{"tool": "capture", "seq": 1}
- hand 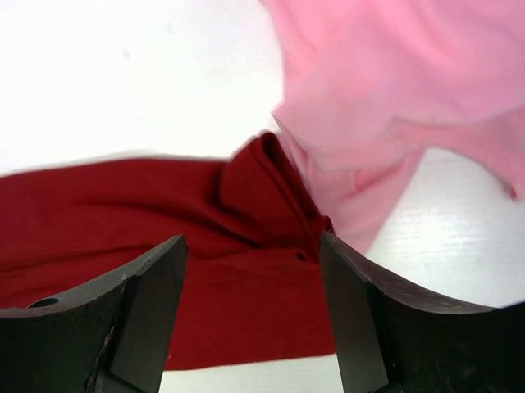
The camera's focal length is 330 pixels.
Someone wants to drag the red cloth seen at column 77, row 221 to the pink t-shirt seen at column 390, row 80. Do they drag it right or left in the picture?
right
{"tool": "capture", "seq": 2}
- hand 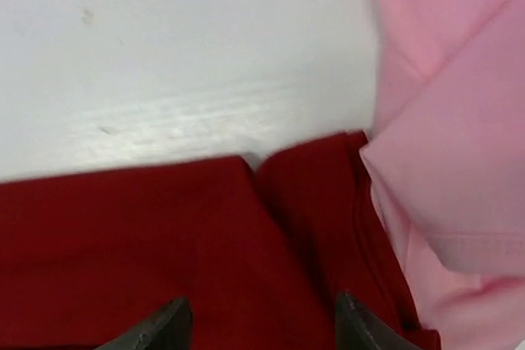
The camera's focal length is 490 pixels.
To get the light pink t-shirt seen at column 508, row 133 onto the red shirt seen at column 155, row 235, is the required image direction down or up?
down
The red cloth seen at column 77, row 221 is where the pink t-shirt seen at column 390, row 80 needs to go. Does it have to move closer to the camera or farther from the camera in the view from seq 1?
farther
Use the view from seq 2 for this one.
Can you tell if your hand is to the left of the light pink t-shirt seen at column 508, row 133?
Yes
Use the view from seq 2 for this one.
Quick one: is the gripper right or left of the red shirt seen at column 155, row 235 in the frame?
right
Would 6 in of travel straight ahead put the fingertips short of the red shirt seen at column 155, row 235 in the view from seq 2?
No
